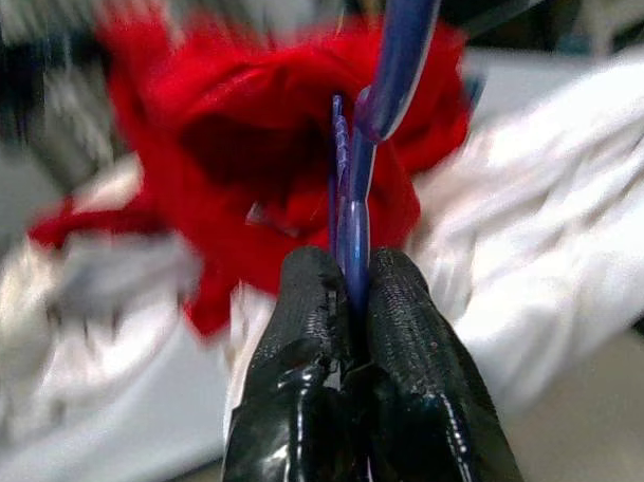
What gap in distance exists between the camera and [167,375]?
317 millimetres

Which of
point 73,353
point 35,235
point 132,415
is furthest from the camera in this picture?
point 35,235

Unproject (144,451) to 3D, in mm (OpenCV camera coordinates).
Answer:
(-109, 129, 260)

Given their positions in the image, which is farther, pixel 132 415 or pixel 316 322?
pixel 132 415

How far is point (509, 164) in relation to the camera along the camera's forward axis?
26.5cm

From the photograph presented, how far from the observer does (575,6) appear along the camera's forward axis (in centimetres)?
85.4

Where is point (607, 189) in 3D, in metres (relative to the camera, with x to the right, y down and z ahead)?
(0.159, -0.029, 0.239)

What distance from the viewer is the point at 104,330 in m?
0.393

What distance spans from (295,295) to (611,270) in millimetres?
195

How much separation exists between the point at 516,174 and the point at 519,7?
2.526ft

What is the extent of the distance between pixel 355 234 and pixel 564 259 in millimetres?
177

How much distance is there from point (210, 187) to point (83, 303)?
232mm

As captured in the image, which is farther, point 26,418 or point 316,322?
point 26,418

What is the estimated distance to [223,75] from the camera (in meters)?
0.196

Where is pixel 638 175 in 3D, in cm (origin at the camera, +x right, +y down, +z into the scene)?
(17.9, -3.7, 24.2)

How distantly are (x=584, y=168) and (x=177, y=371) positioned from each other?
30.4cm

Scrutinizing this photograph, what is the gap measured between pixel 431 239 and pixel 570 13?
88.6 cm

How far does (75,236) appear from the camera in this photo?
414 mm

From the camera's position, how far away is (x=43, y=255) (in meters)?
0.431

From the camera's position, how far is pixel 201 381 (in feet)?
0.961

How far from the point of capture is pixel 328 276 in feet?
0.251

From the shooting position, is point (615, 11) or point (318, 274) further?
point (615, 11)

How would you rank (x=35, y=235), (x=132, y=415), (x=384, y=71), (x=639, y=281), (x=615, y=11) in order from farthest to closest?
1. (x=615, y=11)
2. (x=35, y=235)
3. (x=132, y=415)
4. (x=639, y=281)
5. (x=384, y=71)
